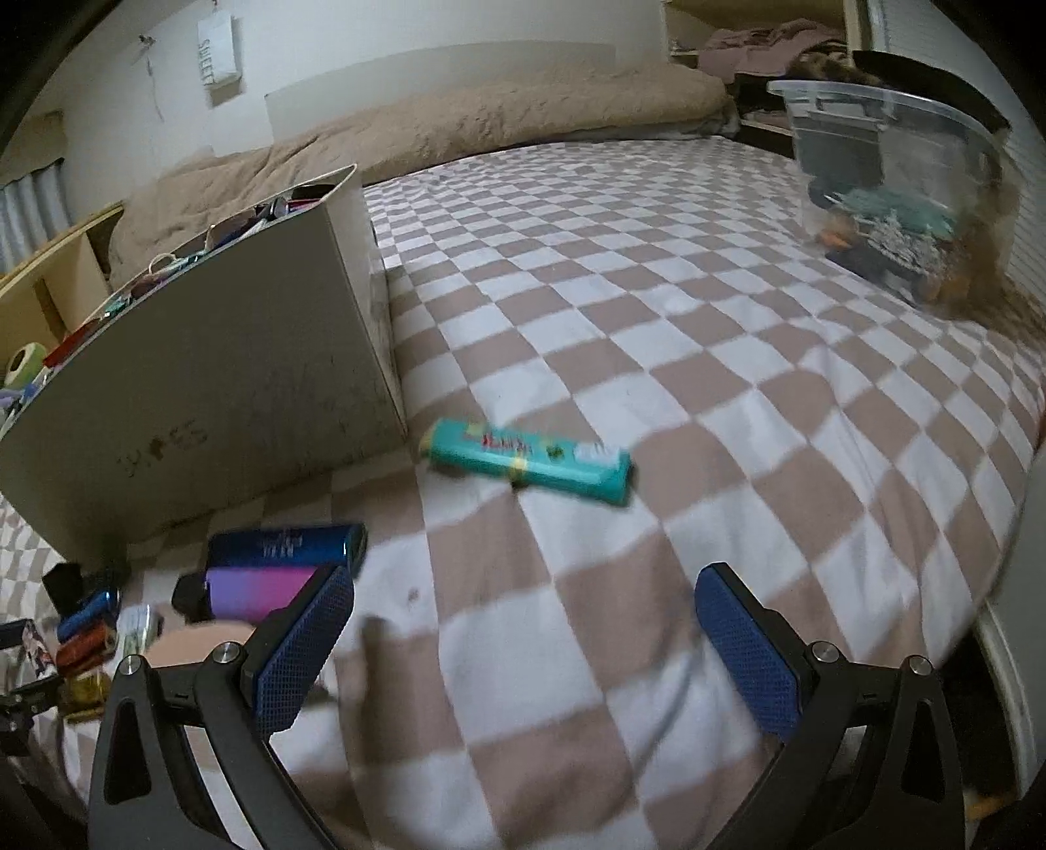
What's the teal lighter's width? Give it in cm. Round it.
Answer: 2 cm.
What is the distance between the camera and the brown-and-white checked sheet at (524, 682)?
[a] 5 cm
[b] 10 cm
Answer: b
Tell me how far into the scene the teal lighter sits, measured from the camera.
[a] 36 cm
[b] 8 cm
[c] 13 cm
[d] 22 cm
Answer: c
